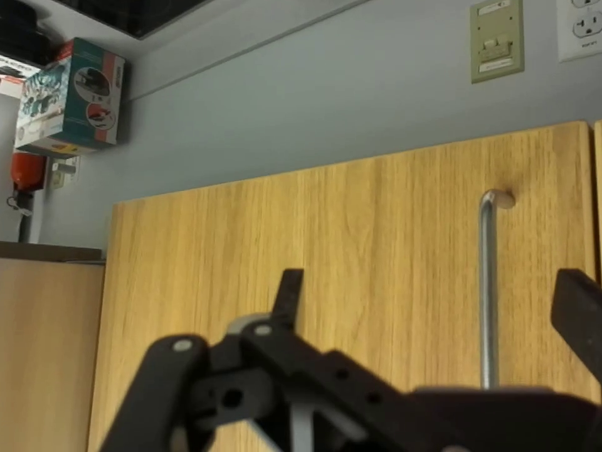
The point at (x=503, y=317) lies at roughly 228 millimeters from the camera.
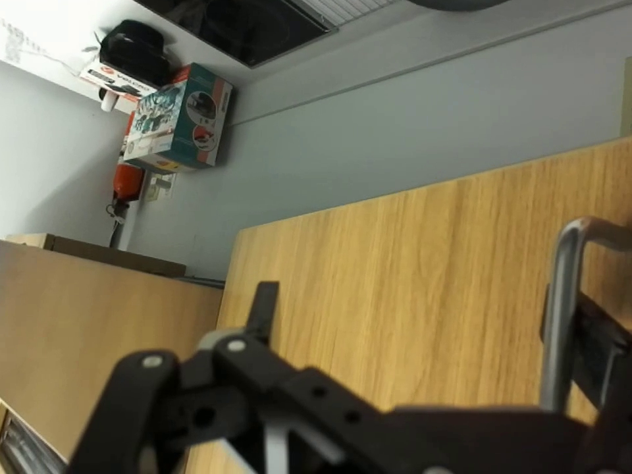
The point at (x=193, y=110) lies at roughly 1267 millimeters from the camera.
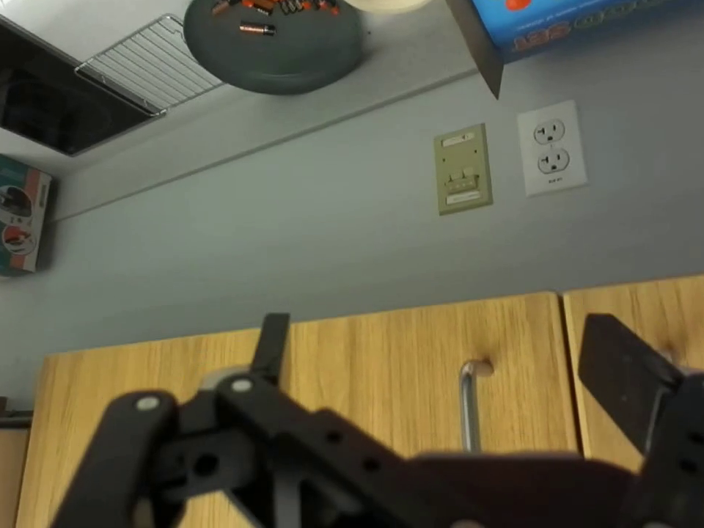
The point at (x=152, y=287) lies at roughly 1014 millimeters from the camera.
